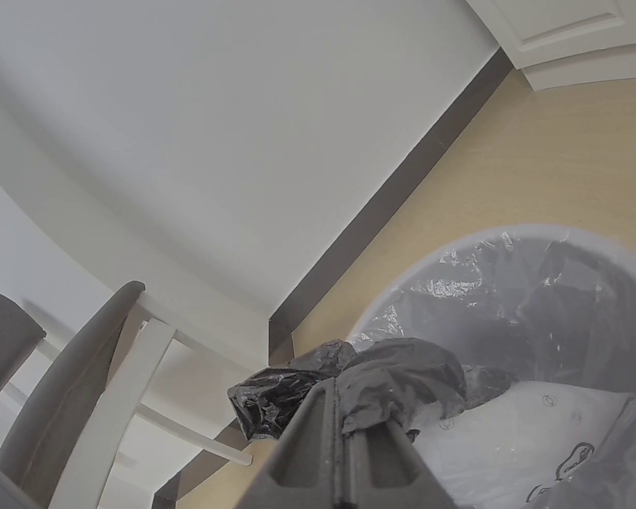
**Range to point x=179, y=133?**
~654 millimetres

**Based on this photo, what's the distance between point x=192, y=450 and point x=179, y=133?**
~902 millimetres

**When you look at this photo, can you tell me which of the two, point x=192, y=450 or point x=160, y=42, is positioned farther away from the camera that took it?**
point x=192, y=450

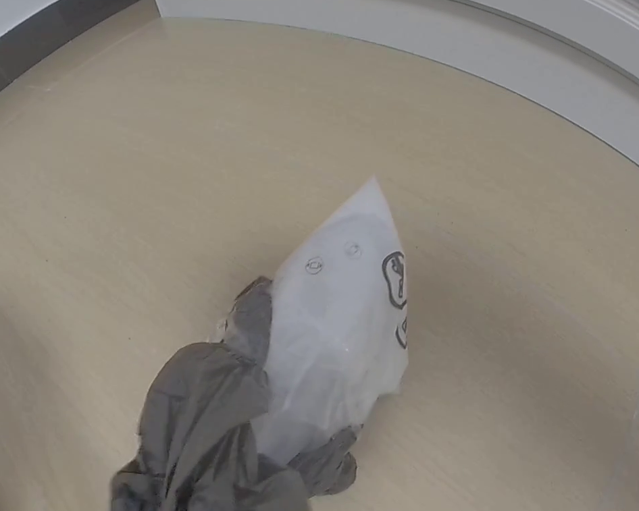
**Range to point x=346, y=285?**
~144 millimetres

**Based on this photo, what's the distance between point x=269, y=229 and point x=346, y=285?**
~128 millimetres

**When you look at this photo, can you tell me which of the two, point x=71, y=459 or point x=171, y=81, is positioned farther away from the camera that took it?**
point x=171, y=81

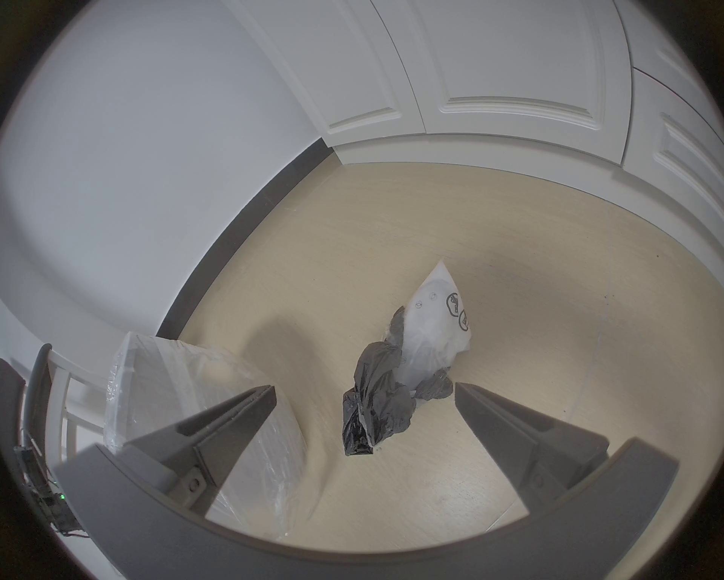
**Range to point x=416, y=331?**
~186 millimetres

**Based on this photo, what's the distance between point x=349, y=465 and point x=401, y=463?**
~69 millimetres

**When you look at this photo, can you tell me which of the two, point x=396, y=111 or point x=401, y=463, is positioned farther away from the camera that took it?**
point x=396, y=111

